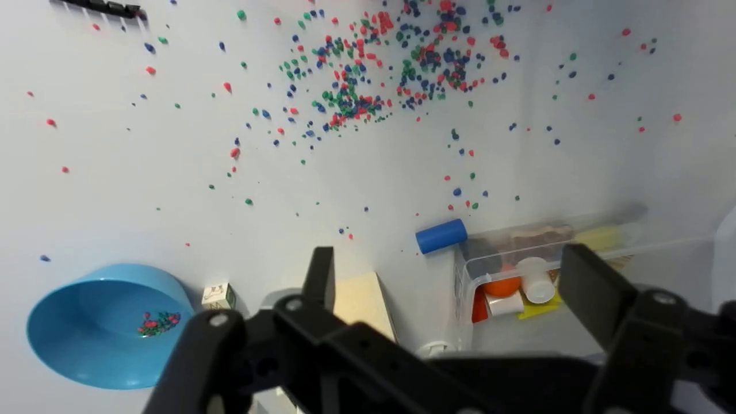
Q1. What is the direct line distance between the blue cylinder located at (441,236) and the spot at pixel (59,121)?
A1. 43.2 centimetres

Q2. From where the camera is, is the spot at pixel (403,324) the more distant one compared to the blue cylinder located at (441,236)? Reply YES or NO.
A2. YES

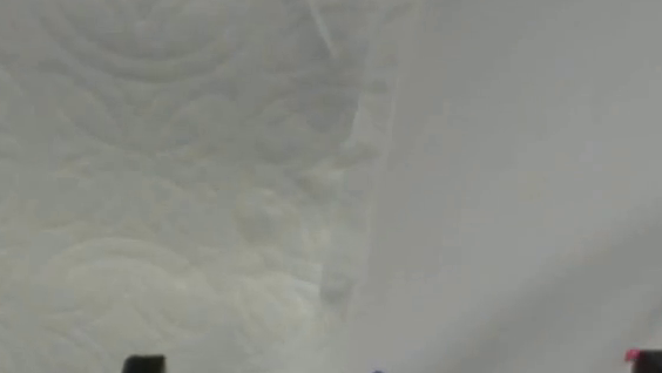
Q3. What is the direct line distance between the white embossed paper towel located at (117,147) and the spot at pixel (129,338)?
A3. 6.1 centimetres

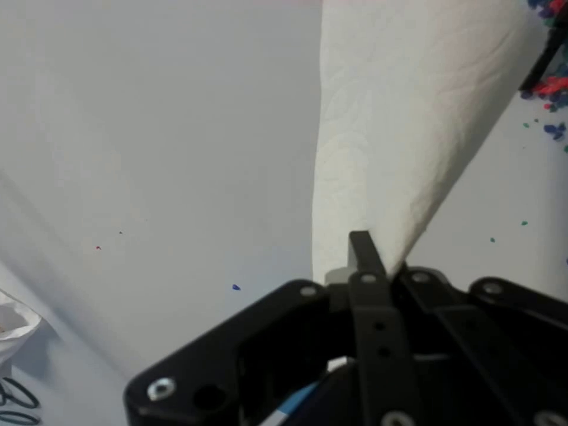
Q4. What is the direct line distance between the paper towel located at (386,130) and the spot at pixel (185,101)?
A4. 26.8 centimetres

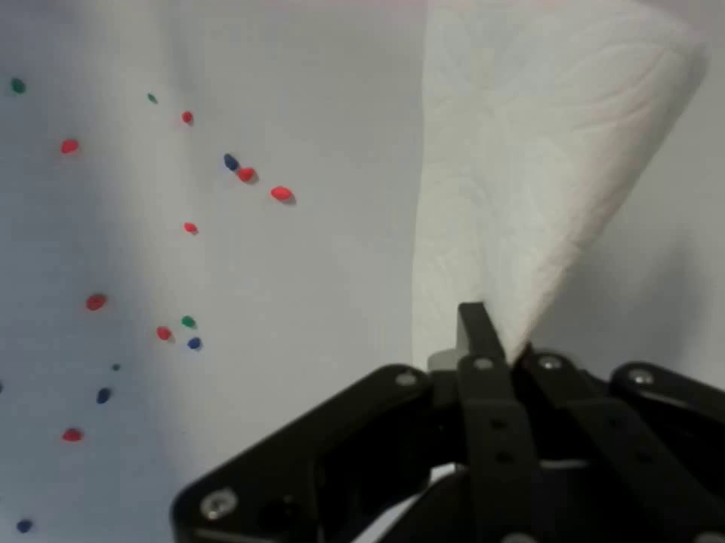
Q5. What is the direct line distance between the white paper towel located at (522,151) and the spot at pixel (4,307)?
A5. 23.8 centimetres

